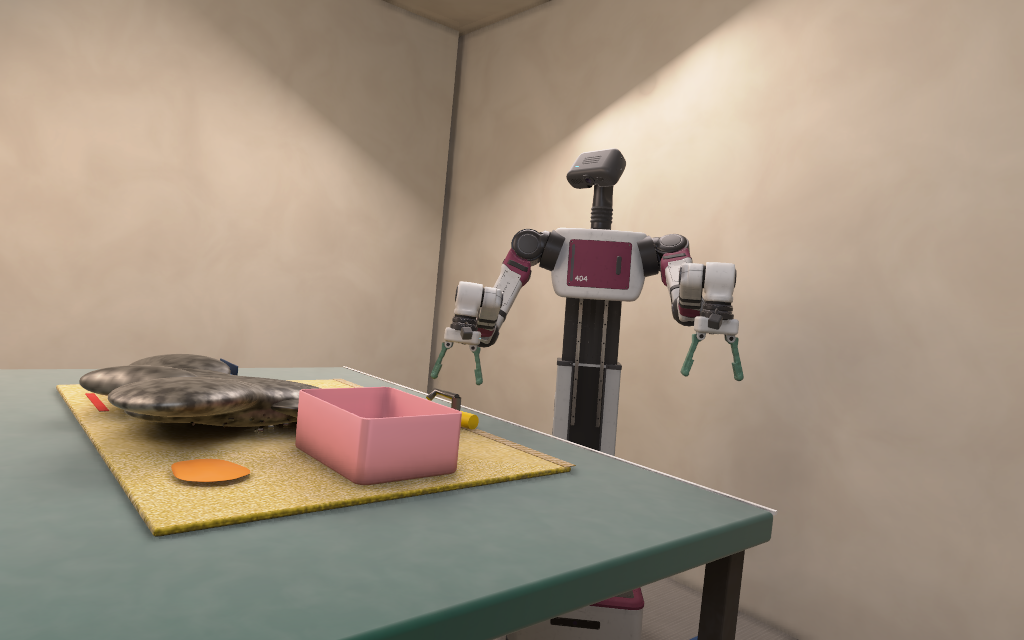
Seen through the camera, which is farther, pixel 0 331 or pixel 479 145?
pixel 479 145

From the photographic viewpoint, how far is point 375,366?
3.660m

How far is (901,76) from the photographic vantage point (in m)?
2.042

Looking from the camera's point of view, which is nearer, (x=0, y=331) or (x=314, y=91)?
(x=0, y=331)

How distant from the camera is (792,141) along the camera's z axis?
7.549 ft

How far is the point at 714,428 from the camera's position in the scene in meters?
2.488

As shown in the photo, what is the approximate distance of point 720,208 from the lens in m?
2.507

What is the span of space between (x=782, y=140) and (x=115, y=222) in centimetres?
270.3

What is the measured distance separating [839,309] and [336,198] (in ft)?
7.995

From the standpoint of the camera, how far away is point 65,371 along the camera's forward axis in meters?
1.836

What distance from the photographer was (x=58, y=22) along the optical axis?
259.4 centimetres

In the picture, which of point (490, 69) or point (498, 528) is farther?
point (490, 69)

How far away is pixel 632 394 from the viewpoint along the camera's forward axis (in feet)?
9.160

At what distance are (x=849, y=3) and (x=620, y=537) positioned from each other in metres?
2.067

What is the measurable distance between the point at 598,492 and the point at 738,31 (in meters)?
2.044

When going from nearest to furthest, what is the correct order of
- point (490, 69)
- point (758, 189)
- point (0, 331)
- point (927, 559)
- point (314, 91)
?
point (927, 559) → point (758, 189) → point (0, 331) → point (314, 91) → point (490, 69)

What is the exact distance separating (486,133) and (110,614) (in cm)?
330.1

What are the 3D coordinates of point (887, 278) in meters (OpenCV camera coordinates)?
(1.177, -0.130, 2.049)

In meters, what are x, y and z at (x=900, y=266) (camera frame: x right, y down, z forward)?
(1.202, -0.166, 2.022)

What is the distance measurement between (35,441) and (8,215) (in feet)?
6.210

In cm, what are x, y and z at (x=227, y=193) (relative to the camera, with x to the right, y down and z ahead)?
(-133.5, -59.3, 306.5)

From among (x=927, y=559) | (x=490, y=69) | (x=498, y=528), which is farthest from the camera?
(x=490, y=69)

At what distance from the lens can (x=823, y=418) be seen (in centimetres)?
218.0
